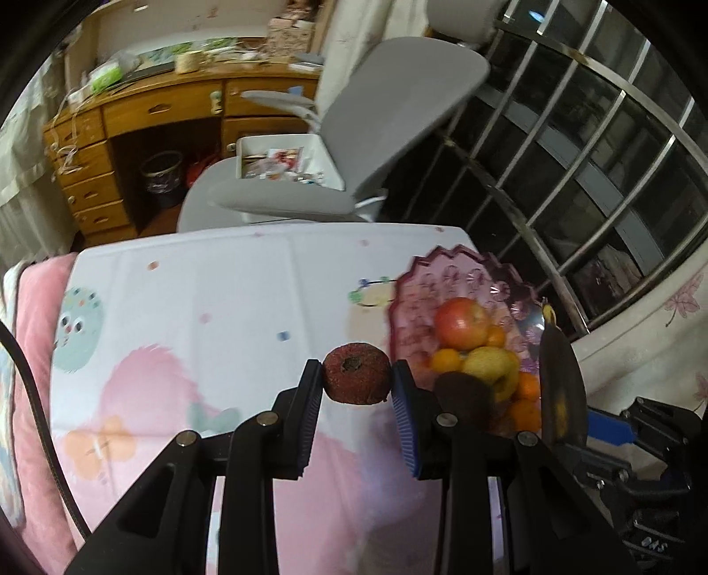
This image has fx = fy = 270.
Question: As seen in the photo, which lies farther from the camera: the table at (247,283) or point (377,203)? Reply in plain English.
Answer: Point (377,203), I'd say.

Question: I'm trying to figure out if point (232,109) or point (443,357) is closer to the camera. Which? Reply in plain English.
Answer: Point (443,357) is closer.

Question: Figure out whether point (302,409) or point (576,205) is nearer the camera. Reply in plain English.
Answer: Point (302,409) is closest.

